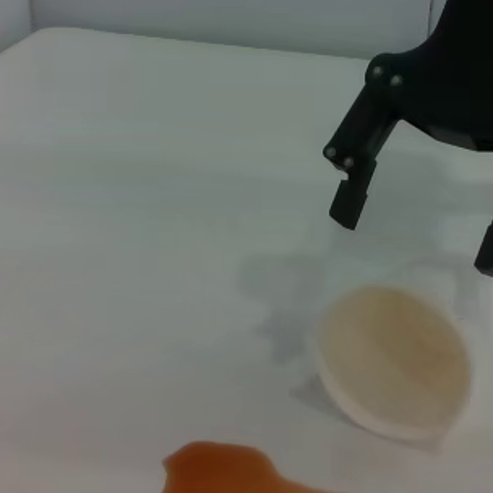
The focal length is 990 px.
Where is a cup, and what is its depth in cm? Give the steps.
Pixel: (401, 360)
Edges: (322, 314), (462, 408)
Size in the image = √((462 - 322)² + (408 - 314)²) = 169 px
True size ≈ 7.7 cm
Depth = focal length · true size / size in the image = 990 · 7.7 / 169 = 45.1 cm
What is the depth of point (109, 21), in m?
0.952
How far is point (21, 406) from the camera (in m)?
0.443
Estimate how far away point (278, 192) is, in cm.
65.6
